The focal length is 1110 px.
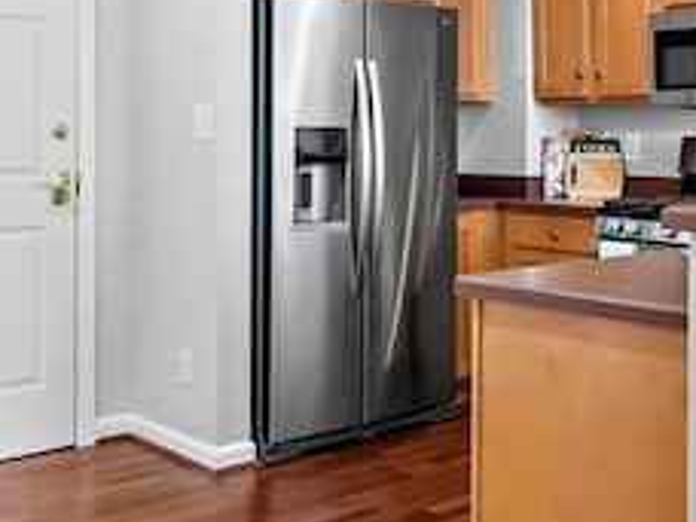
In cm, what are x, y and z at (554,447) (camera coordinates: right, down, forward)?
(39, 35, 208)

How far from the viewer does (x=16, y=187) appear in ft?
13.6

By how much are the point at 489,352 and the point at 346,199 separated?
202 centimetres

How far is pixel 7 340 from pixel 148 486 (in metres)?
0.80

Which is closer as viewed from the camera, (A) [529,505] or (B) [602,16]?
(A) [529,505]

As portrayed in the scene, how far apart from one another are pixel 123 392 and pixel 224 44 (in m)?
1.43

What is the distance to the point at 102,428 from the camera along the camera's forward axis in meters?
4.43

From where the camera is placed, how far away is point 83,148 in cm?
428

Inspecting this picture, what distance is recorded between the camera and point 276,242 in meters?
4.01

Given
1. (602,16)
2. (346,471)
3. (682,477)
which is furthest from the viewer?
(602,16)

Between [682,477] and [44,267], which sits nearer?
[682,477]

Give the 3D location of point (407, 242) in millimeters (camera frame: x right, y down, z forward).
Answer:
(238, -73, 4324)

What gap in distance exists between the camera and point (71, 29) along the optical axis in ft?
13.8

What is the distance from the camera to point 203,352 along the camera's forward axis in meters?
4.06

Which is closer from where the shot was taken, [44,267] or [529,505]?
[529,505]

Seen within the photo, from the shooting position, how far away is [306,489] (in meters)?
3.73

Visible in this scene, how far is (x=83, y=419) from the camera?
14.3 feet

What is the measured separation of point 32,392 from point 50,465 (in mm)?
290

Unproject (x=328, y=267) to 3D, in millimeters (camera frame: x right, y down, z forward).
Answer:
(-64, 19, 4131)

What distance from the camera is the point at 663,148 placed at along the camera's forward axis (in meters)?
4.93

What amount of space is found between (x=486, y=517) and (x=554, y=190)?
3.10m

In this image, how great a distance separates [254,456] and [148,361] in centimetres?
61

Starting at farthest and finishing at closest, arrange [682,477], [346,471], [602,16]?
[602,16] → [346,471] → [682,477]
